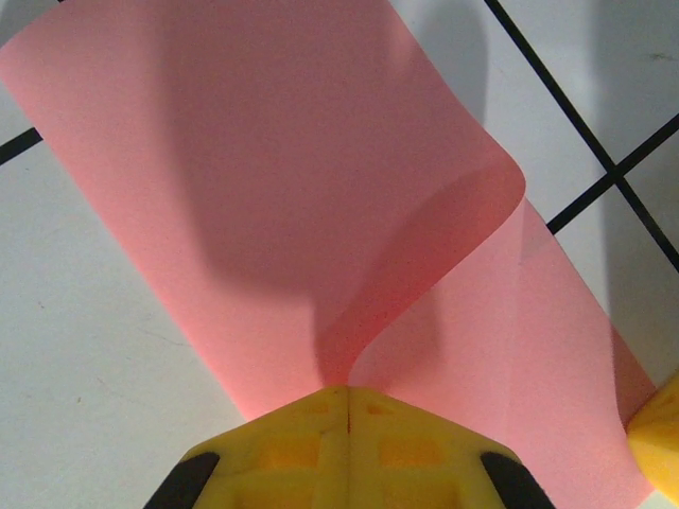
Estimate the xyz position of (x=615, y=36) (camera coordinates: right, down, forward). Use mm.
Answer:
(88, -70, 131)

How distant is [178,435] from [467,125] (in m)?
0.113

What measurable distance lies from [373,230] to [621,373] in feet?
0.280

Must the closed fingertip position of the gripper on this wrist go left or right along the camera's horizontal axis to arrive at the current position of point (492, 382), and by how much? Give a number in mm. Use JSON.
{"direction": "right", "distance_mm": 42}

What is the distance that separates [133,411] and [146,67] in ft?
0.284

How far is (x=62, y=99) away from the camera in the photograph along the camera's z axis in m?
0.103

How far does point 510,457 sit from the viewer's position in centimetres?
6.5

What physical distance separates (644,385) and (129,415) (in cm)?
14.4

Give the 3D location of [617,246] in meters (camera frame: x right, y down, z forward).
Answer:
(0.085, -0.003, 0.126)

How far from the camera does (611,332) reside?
0.404 feet

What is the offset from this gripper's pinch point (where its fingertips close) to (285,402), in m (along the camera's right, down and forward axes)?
(-0.015, 0.003, 0.013)

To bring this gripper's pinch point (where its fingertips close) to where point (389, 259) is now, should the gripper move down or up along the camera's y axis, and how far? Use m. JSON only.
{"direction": "up", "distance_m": 0.034}

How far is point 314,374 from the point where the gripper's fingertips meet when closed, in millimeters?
17

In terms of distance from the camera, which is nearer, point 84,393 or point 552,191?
point 84,393

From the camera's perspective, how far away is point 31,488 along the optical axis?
9.6 centimetres

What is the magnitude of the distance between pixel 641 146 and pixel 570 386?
77mm

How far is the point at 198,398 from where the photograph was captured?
4.08 inches

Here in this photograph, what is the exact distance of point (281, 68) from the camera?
113 millimetres

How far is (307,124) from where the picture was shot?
113 mm

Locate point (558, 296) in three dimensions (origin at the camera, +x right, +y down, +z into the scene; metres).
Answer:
(0.064, 0.011, 0.121)

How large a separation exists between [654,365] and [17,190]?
0.181 m

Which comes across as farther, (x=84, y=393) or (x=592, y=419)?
(x=592, y=419)

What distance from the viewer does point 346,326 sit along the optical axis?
110 mm

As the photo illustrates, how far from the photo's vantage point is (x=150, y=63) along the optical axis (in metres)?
0.107

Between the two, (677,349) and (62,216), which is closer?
(62,216)
